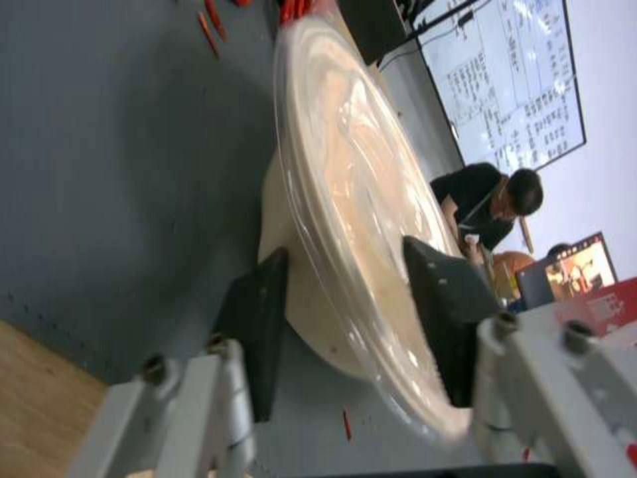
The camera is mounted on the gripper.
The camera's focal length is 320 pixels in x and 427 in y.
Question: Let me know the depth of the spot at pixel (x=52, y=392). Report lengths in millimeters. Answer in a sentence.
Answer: In camera coordinates, the spot at pixel (x=52, y=392) has a depth of 89 mm.

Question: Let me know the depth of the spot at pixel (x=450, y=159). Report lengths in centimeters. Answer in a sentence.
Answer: From the lens, the spot at pixel (x=450, y=159) is about 308.4 cm away.

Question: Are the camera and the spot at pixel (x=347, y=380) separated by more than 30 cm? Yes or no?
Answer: no

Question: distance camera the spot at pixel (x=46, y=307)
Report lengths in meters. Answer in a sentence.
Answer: Along the camera's viewing axis, the spot at pixel (x=46, y=307) is 0.093 m out.

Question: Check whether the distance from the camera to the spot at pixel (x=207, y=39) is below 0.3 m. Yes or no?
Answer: yes

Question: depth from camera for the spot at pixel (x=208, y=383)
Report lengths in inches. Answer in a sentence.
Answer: The spot at pixel (x=208, y=383) has a depth from the camera of 2.7 in.

